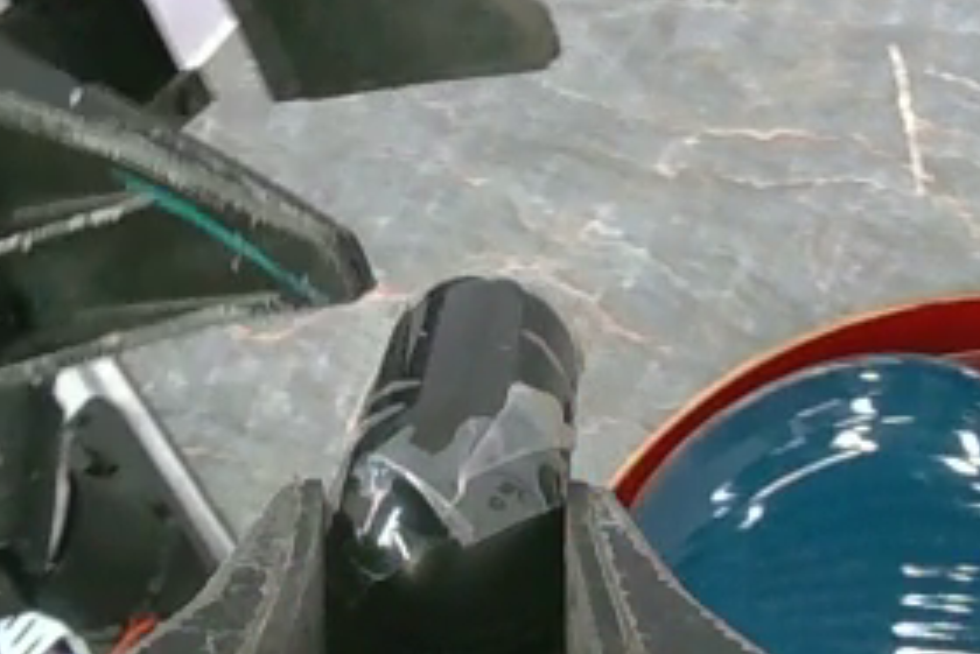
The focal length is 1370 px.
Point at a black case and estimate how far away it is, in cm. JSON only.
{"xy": [449, 435], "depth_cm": 13.9}
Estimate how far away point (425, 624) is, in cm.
12.9
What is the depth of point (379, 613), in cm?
13.0
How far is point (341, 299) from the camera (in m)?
0.218
